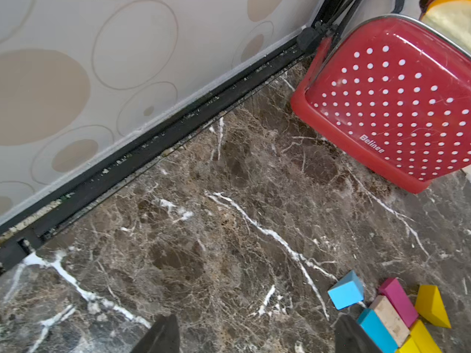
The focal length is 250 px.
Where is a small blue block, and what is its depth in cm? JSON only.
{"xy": [347, 291], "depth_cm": 34.5}
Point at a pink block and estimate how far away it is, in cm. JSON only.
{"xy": [389, 289], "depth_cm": 37.2}
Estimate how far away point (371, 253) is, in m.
0.396
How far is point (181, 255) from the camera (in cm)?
31.3
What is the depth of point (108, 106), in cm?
30.3
